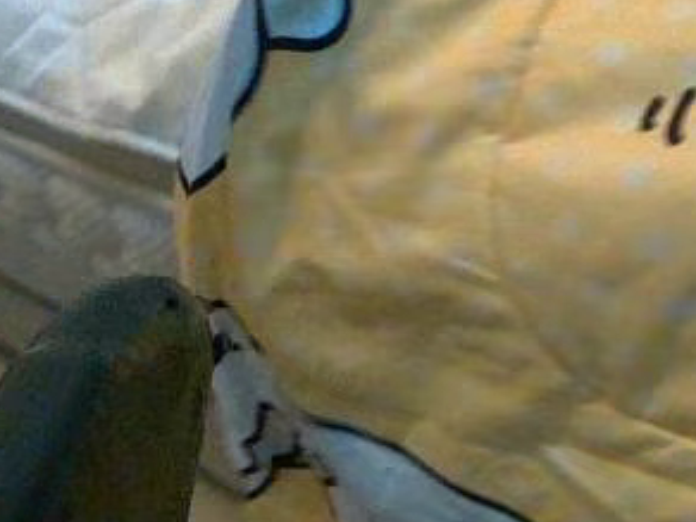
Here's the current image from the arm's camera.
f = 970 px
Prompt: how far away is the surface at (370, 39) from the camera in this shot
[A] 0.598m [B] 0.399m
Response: B

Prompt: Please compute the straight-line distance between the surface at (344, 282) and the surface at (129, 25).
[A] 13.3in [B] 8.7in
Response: B

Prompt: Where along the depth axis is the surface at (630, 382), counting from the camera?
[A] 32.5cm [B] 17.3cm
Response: A

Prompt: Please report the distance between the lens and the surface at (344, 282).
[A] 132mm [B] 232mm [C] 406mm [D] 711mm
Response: C

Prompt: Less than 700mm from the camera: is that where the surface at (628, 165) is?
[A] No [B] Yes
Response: B

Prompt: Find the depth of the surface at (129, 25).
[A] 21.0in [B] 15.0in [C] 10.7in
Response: A

